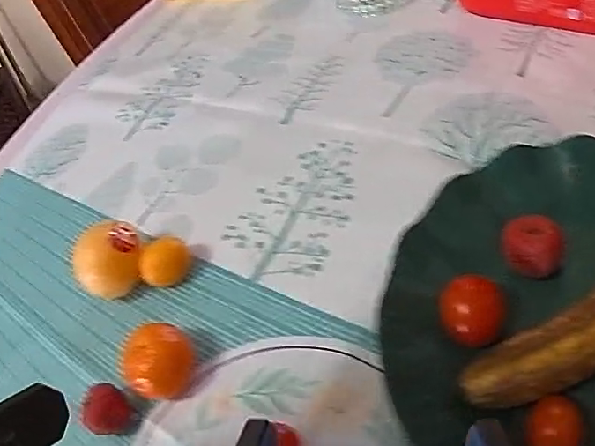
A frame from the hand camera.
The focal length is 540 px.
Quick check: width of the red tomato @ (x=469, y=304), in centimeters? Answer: Roughly 3.4 centimeters.
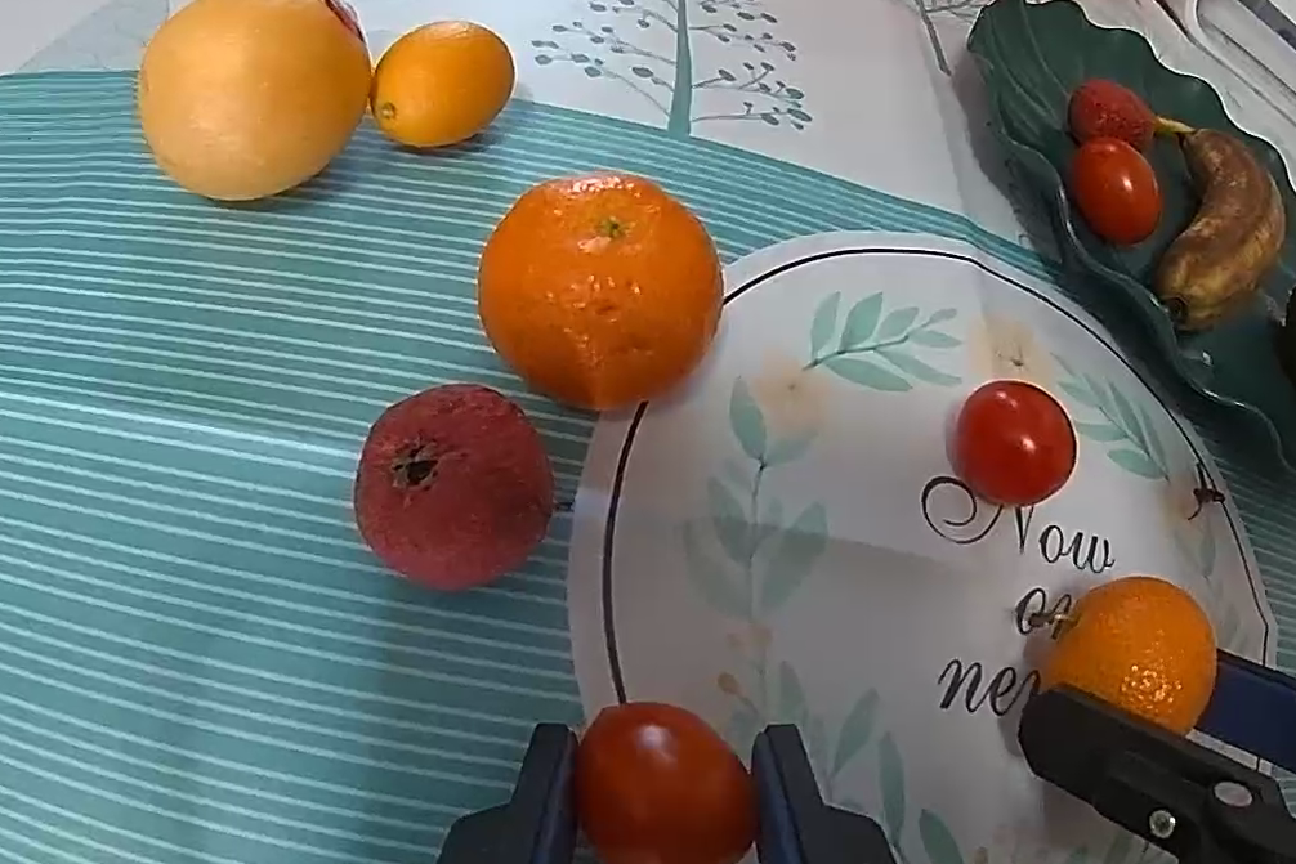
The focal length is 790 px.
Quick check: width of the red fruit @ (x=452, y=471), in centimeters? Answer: Roughly 3.2 centimeters.
